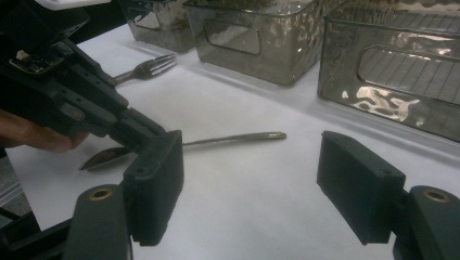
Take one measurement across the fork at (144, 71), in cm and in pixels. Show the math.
Actual size ≈ 2.6 cm
Edge pixels: (141, 63), (147, 80)
Size in pixels = √((147 - 141)² + (80 - 63)²) = 18 px
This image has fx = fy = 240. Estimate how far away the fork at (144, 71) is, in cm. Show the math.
Distance = focal length × actual size / size in pixels = 240 × 2.6 / 18 = 34.7 cm
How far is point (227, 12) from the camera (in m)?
0.243
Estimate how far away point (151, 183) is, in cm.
6.6
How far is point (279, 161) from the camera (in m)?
0.188
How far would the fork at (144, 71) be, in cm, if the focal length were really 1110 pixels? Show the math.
Distance = focal length × actual size / size in pixels = 1110 × 2.6 / 18 = 160.3 cm
